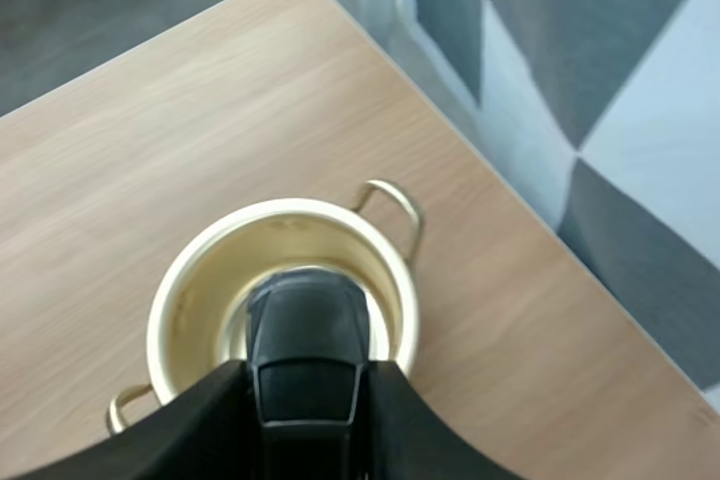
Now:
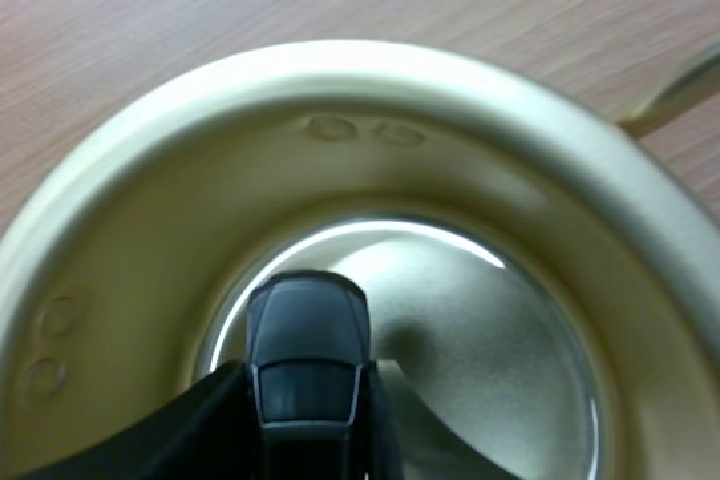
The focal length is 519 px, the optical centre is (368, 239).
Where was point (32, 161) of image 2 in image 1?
[160, 270]
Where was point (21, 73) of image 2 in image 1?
[154, 231]
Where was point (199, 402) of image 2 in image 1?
on the gripper
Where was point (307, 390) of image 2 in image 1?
moved
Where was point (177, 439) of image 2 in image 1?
on the gripper
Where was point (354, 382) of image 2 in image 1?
on the gripper
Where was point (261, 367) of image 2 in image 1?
on the gripper
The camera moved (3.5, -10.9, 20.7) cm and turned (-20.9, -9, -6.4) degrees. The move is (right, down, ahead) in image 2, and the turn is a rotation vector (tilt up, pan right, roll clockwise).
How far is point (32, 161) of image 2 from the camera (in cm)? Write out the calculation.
In image 1: (160, 270)
Lens distortion: small
Corrected for the turn = (160, 270) rotated by (20.9, 9, 6.4) degrees = (251, 59)
Disparity in x = 251 - 32 = 219 px
Pixels from centre = 251 - 368 = -117 px
Depth = (focal length * move right - pixels from centre * move ahead) / disparity = (519 * 3.5 - (-117) * 20.7) / 219 = (1816.5 - (-2421.9)) / 219 = 4238.4 / 219 = 19.4 cm
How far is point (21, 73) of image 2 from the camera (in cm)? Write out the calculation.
In image 1: (154, 231)
Lens distortion: small
Corrected for the turn = (154, 231) rotated by (20.9, 9, 6.4) degrees = (245, 16)
Disparity in x = 245 - 21 = 224 px
Pixels from centre = 245 - 368 = -123 px
Depth = (focal length * move right - pixels from centre * move ahead) / disparity = (519 * 3.5 - (-123) * 20.7) / 224 = (1816.5 - (-2546.1)) / 224 = 4362.6 / 224 = 19.5 cm
